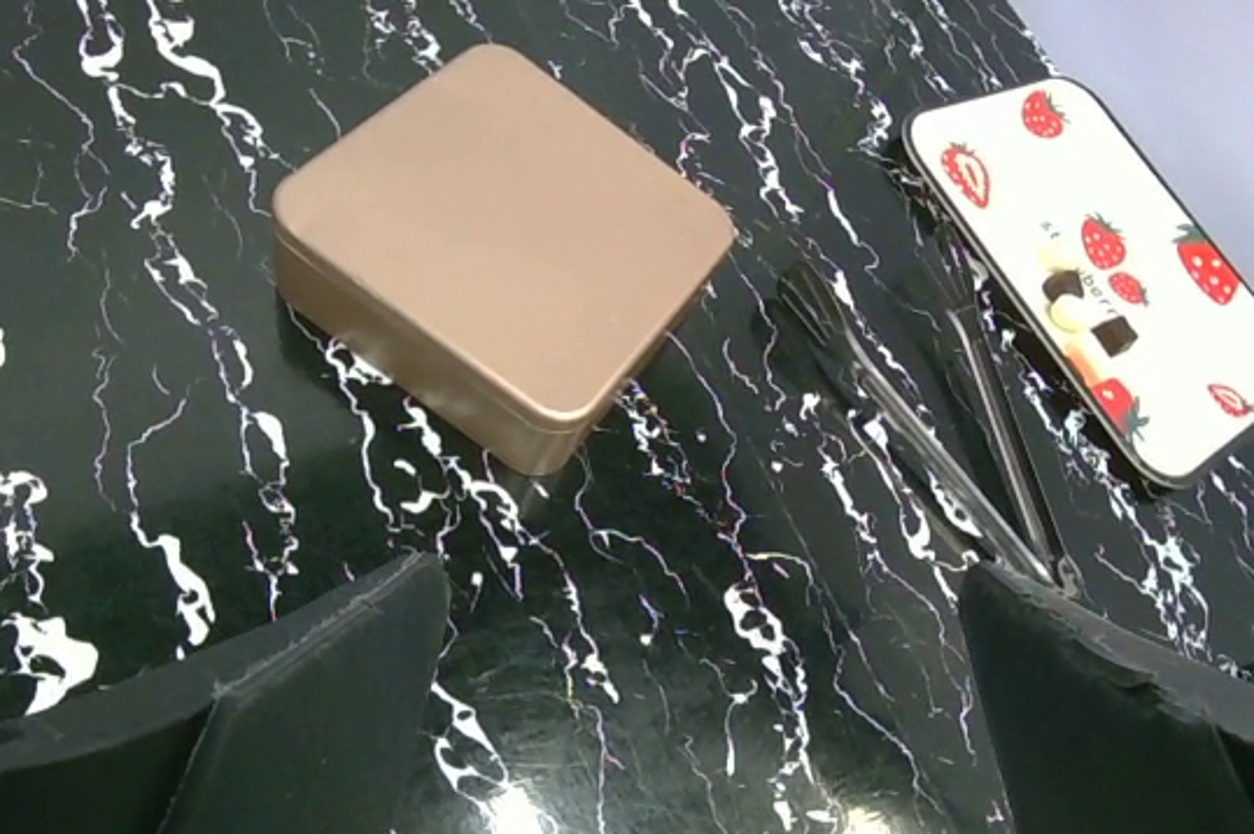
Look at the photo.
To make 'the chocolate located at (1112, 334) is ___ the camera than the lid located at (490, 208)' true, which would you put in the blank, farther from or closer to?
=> Farther from.
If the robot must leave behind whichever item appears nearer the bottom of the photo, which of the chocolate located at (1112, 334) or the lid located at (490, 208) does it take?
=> The lid.
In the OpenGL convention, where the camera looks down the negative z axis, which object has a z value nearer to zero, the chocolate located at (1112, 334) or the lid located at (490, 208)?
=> The lid.
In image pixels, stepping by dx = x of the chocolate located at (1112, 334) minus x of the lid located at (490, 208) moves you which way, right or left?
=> Right.
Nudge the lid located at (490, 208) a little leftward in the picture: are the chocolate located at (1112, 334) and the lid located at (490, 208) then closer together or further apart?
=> Further apart.
